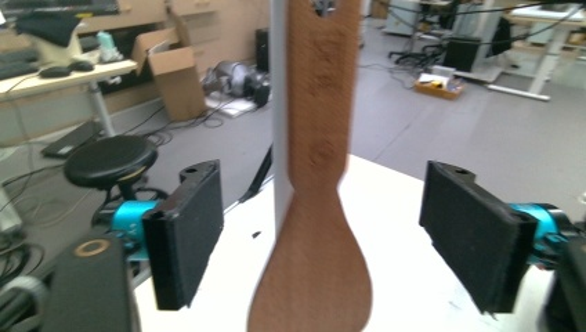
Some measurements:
estimated depth of the spatula at (318,263): 0.13 m
the point at (290,288) depth from viewpoint: 0.14 m
the point at (509,25) behind the point at (120,107) (depth): 0.78 m
the point at (416,96) z-depth: 2.75 m
the point at (538,50) or the point at (174,140) nearer camera: the point at (174,140)
measured distance the point at (120,107) to the spatula at (318,263): 2.73 m
